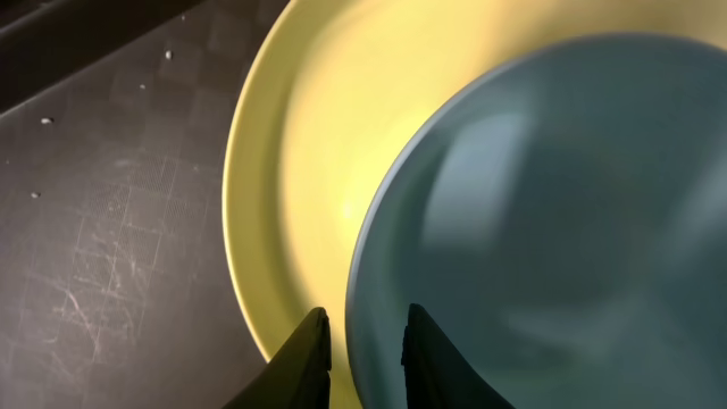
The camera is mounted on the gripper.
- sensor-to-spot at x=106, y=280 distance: 124mm
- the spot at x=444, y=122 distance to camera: 113mm
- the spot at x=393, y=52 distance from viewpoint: 118mm
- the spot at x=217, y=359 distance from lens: 131mm
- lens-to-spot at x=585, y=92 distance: 110mm
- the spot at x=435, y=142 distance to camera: 115mm
